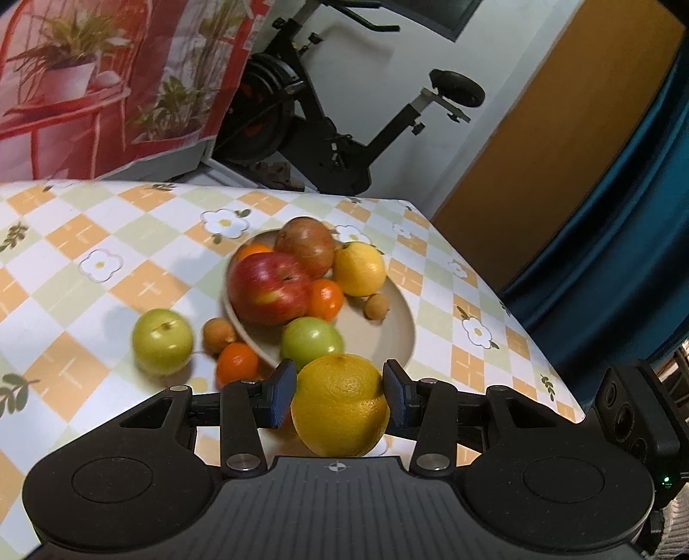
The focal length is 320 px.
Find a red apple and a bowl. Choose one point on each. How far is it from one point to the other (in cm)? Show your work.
Red apple: at (269, 286), depth ≈ 21.8 cm
Bowl: at (379, 341), depth ≈ 30.2 cm
Offset across the image ≈ 9.9 cm
Depth offset = 30.2 - 21.8 = 8.4 cm
Straight-line distance = sqrt(offset across the image^2 + depth offset^2) = sqrt(9.9^2 + 8.4^2) = 13.0 cm
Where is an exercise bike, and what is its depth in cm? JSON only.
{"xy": [262, 125], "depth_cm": 108.1}
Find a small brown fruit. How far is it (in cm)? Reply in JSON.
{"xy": [218, 333], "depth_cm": 21.1}
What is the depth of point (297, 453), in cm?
19.6
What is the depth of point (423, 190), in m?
1.308
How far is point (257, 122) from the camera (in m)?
1.076
